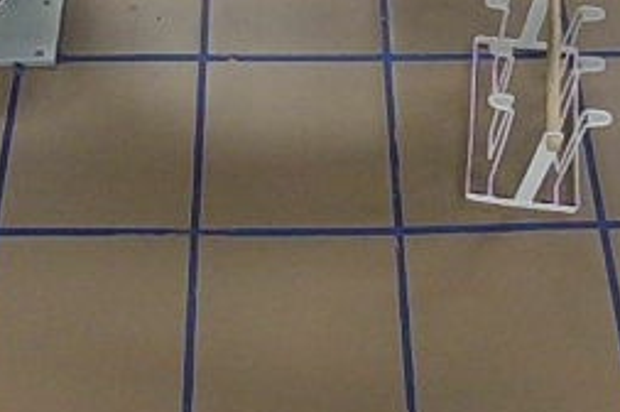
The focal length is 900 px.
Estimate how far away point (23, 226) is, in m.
1.070
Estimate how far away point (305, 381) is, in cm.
97.9
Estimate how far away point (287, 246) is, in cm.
105.4
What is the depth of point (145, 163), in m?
1.110
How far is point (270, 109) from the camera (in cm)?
114.6
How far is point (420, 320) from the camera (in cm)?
101.0
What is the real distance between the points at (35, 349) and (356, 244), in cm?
37.9
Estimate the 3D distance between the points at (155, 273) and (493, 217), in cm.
40.1
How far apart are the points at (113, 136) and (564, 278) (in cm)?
56.5
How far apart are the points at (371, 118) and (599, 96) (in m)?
0.293
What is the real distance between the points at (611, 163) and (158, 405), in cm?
60.5
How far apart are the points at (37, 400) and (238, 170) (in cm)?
34.3
